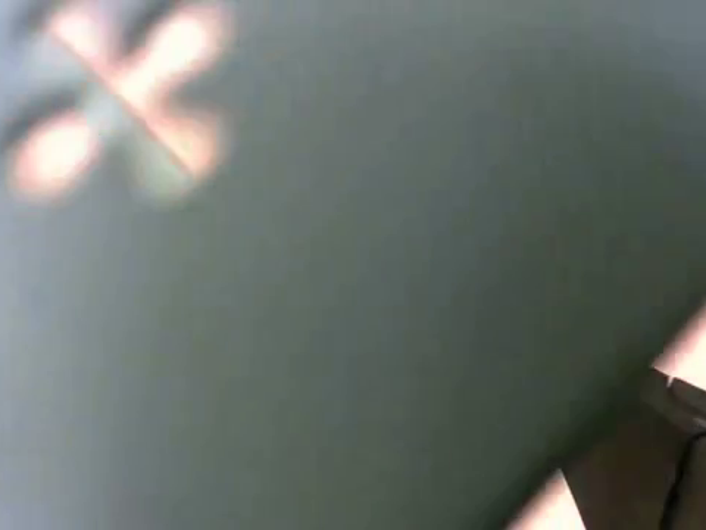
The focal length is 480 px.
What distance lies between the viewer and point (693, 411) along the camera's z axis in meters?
0.062

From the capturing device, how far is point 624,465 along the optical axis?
0.233 ft

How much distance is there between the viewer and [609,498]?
0.075 meters

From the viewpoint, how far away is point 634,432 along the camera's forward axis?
69 millimetres

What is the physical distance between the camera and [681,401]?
0.065 m

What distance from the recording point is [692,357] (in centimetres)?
15.9

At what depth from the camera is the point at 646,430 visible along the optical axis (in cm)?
6.6
